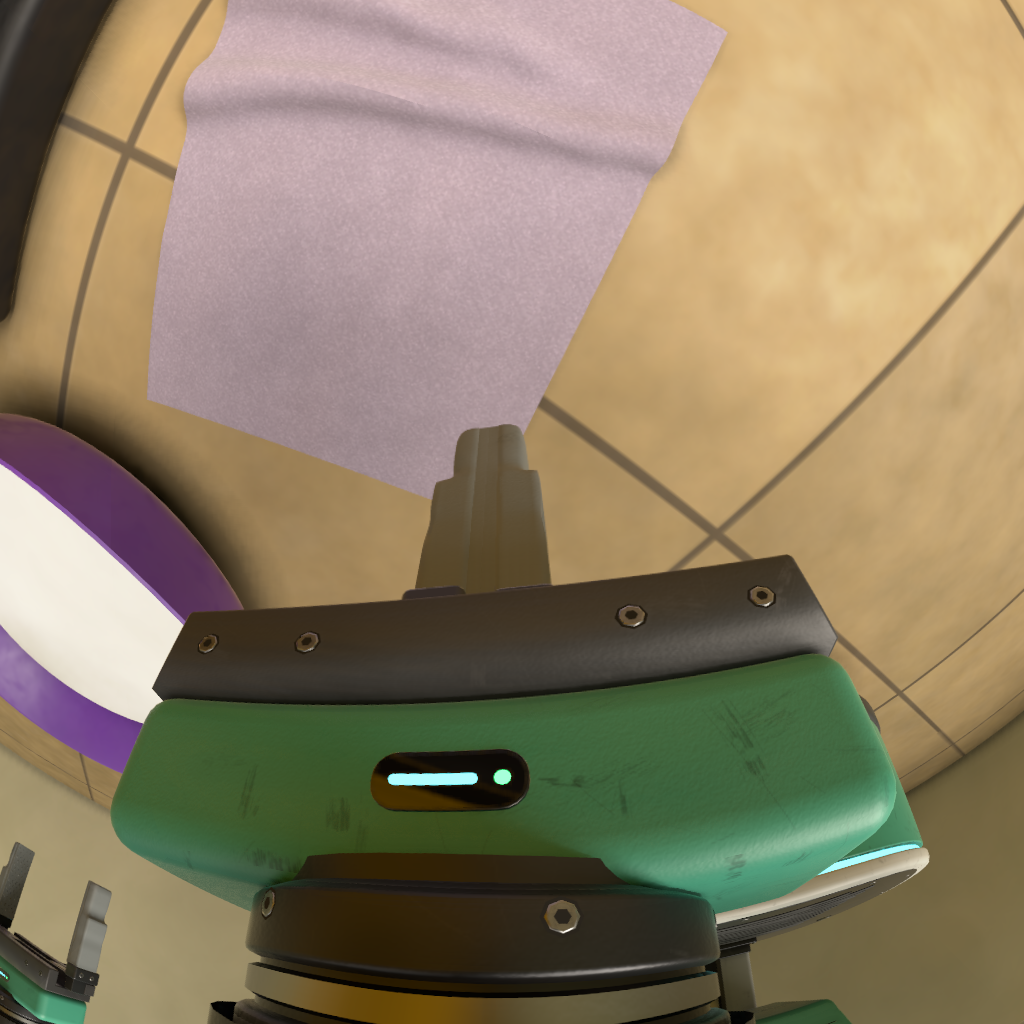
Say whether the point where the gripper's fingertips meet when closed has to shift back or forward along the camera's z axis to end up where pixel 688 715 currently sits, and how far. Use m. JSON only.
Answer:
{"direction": "back", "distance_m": 0.107}

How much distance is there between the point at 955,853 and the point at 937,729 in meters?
0.48

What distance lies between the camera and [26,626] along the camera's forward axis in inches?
15.11

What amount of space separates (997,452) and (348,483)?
59.6 cm

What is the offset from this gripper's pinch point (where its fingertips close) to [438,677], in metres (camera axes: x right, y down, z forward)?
(-0.004, 0.042, -0.096)

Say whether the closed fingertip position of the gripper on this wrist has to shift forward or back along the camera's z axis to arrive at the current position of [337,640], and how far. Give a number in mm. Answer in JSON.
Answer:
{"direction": "back", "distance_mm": 89}

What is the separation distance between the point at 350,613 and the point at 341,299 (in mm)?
261

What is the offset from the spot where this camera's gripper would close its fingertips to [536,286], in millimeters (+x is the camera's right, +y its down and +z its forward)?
(20, -114, 117)

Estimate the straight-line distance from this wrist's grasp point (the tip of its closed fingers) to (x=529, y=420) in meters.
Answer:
0.17

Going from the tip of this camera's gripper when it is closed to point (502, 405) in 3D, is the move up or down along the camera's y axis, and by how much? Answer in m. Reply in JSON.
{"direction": "up", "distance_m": 0.050}

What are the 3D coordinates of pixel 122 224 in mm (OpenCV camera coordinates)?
(-264, -195, 236)

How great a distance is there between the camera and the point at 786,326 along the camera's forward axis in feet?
0.95

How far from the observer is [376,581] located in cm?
42.1

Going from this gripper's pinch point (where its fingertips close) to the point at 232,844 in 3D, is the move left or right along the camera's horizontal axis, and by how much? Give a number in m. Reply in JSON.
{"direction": "left", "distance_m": 0.029}

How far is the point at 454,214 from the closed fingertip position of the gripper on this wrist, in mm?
176

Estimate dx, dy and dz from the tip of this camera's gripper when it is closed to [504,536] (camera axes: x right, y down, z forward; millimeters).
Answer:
(4, 24, -53)

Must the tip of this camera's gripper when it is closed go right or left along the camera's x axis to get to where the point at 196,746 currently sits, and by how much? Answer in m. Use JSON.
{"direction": "left", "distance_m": 0.040}

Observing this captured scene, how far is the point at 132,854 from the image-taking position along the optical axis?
1020 mm

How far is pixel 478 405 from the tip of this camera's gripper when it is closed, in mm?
171

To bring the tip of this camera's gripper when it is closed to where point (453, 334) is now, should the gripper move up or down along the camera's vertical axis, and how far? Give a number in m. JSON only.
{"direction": "up", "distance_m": 0.089}
